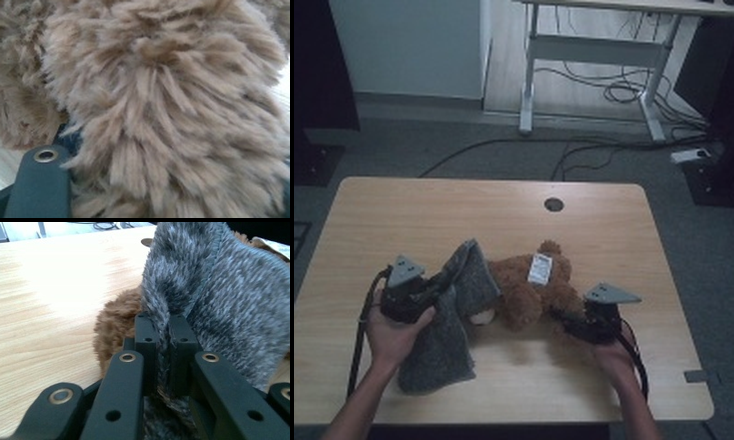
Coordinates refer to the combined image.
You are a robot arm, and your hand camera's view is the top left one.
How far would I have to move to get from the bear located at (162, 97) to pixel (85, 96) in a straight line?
1.9 cm.
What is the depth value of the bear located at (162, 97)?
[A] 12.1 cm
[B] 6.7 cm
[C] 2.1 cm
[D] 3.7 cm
[B] 6.7 cm
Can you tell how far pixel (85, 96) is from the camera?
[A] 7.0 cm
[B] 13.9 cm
[A] 7.0 cm
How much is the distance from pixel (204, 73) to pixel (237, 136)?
1.6 cm.
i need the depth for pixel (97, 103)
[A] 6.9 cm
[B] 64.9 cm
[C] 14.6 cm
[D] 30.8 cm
[A] 6.9 cm
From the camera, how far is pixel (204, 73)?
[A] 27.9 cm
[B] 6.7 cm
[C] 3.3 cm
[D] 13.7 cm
[B] 6.7 cm
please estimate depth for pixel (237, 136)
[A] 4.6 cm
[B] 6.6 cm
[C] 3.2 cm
[B] 6.6 cm
